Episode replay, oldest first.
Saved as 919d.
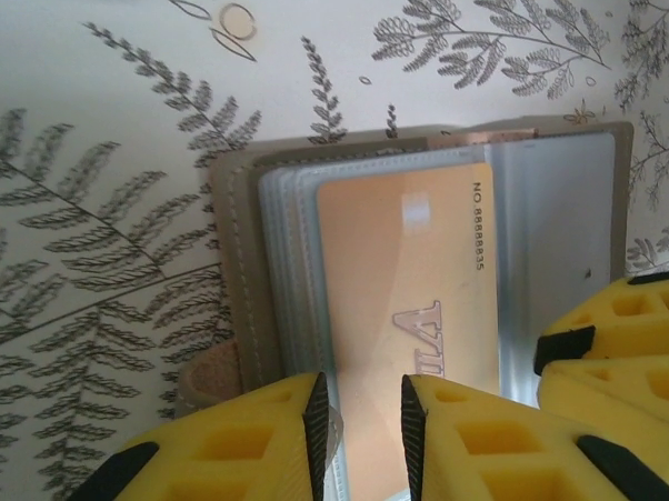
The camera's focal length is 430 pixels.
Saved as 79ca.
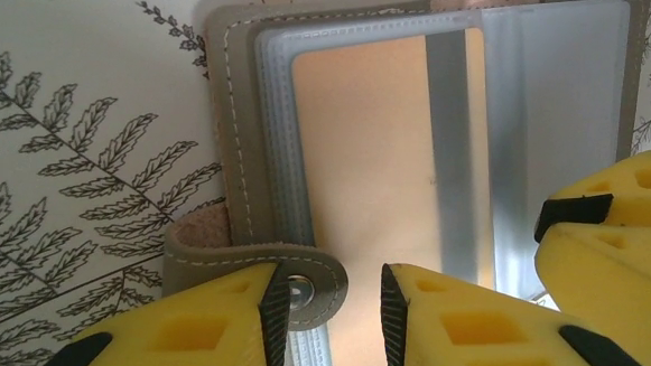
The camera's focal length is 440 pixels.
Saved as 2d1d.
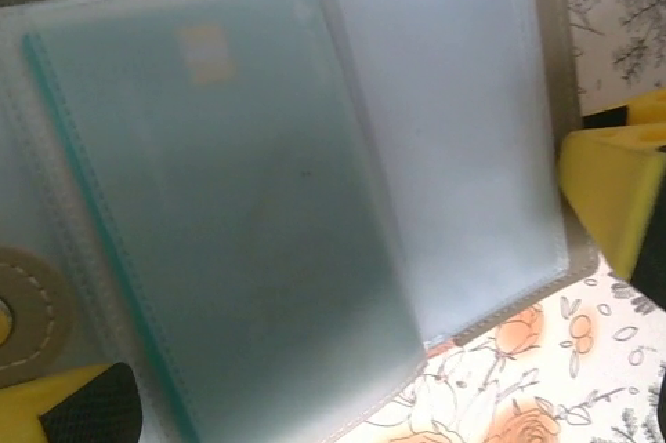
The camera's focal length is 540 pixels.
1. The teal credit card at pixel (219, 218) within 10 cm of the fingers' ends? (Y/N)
Y.
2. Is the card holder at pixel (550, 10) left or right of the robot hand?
Right.
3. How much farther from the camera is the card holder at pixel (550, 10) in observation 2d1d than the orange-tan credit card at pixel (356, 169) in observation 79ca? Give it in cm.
5.3 cm.
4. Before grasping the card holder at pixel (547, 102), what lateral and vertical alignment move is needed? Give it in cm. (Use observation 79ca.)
Right 6.7 cm, up 1.9 cm.
